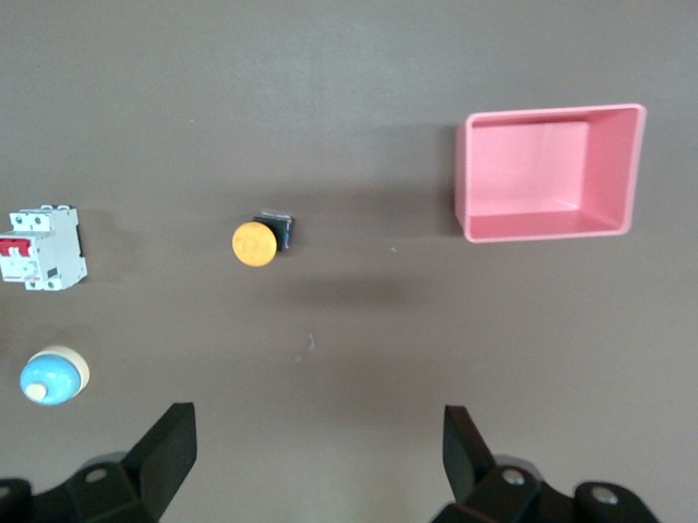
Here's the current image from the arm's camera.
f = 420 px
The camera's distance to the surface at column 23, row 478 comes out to 529 millimeters.
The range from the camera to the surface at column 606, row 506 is 92 millimeters.
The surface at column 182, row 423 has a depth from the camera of 138 millimeters.
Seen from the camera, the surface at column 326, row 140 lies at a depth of 413 millimeters.
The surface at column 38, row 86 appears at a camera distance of 397 millimeters.
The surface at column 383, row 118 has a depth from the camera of 407 millimeters.
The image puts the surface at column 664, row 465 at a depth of 528 millimeters.
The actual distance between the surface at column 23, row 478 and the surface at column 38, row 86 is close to 474 millimeters.
